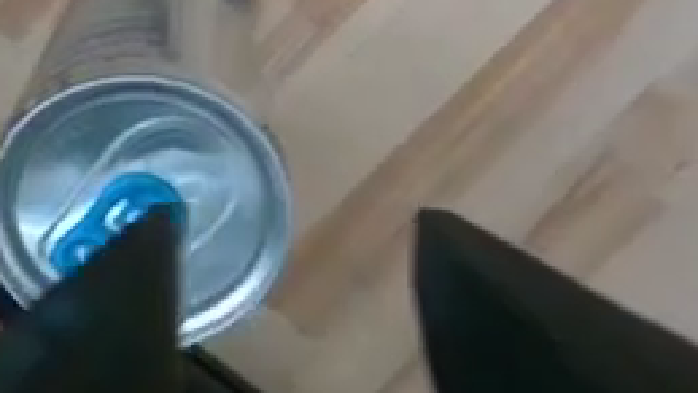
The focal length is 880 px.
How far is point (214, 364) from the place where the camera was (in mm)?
320

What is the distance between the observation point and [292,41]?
27.4 cm

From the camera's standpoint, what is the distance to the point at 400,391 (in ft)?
1.135

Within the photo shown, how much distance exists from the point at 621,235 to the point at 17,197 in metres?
0.242

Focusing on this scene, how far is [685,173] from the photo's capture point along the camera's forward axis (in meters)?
0.321

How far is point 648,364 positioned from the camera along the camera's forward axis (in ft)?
0.236

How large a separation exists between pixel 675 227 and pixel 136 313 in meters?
0.287

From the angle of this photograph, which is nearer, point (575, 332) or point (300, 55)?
point (575, 332)

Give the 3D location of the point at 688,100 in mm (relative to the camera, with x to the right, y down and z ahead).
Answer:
(111, -33, 308)

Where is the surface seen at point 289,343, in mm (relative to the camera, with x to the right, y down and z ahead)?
(-23, 53, 328)

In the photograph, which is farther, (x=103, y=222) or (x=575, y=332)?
(x=103, y=222)

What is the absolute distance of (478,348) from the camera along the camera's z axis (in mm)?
90

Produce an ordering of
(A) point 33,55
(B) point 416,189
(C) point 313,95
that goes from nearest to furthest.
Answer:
(A) point 33,55 → (C) point 313,95 → (B) point 416,189

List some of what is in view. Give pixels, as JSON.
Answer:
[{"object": "silver can", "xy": [133, 205]}]

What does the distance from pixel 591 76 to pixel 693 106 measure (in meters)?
0.038

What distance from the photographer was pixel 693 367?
7.2cm

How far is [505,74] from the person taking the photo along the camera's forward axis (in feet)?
0.957

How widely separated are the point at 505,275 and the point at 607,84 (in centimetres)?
22.7
